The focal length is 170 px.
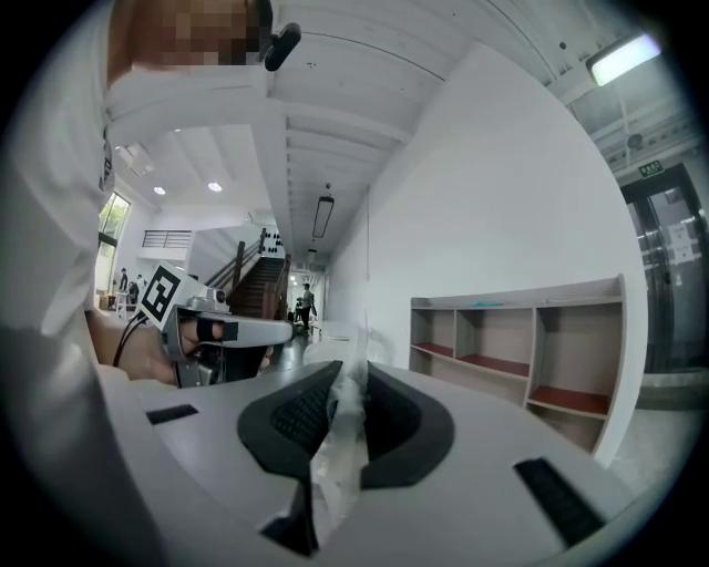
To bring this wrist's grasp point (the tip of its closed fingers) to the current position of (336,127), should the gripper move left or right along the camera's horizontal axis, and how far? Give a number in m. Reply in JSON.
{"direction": "left", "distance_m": 0.184}

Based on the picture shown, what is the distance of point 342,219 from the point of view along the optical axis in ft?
9.928

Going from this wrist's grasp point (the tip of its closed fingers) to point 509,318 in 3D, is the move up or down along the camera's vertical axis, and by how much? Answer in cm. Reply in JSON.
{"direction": "down", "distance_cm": 9.2}

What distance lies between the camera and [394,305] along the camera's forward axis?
4.361 ft

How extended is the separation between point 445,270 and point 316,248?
158.94 inches

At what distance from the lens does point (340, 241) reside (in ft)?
12.194

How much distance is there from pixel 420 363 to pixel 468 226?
78.1 centimetres

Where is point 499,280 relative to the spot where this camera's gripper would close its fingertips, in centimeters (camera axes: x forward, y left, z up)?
(44.7, -58.0, 5.0)

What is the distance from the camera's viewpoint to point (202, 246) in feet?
7.822

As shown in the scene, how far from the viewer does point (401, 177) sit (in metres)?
1.332

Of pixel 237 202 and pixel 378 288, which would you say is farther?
pixel 237 202

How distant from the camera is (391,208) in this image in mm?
1496

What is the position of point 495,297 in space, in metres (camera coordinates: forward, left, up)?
(0.552, -0.555, -0.069)

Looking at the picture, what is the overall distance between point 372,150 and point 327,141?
48.8cm

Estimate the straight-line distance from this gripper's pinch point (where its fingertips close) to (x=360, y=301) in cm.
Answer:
202.2

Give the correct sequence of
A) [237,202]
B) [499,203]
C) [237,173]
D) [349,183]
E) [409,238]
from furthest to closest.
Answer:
[237,202] → [237,173] → [349,183] → [409,238] → [499,203]

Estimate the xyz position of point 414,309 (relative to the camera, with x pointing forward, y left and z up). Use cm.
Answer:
(90.5, -33.0, -16.6)

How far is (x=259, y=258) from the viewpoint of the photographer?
5739 mm

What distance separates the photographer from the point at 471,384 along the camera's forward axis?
587 millimetres

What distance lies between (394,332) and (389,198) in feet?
4.136

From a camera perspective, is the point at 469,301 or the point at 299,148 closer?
the point at 469,301

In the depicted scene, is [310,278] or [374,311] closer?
[374,311]

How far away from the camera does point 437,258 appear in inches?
36.11

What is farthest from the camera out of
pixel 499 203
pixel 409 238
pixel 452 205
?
pixel 409 238

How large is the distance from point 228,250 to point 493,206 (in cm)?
472.8

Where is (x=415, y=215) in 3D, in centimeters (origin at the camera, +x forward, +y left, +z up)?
(113.2, -43.3, 47.0)

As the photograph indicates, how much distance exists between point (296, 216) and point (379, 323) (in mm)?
2486
